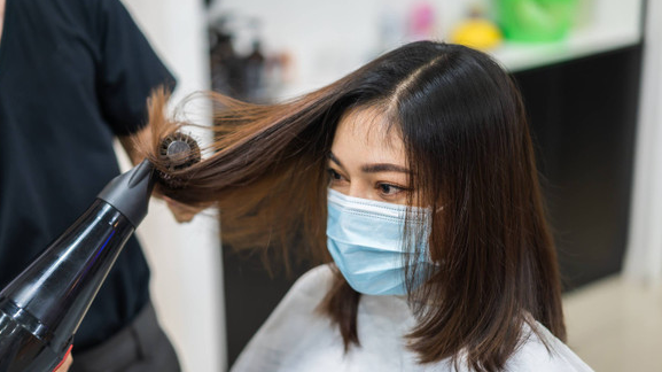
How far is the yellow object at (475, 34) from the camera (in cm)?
313.9
